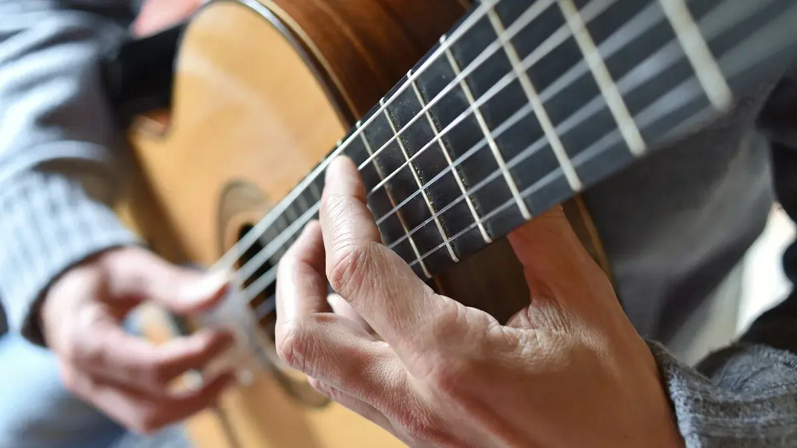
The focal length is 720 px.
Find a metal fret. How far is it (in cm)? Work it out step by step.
Location: (536, 104)
Edge pixels: (490, 8), (578, 190)
Span in pixels = √((578 − 490)² + (190 − 8)²) = 202 px
Physical span ≈ 5.5 cm
Distance = focal length × physical span / span in pixels = 720 × 5.5 / 202 = 19.6 cm
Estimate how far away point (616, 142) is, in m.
0.18
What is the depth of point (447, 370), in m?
0.22
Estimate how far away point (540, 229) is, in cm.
23.9
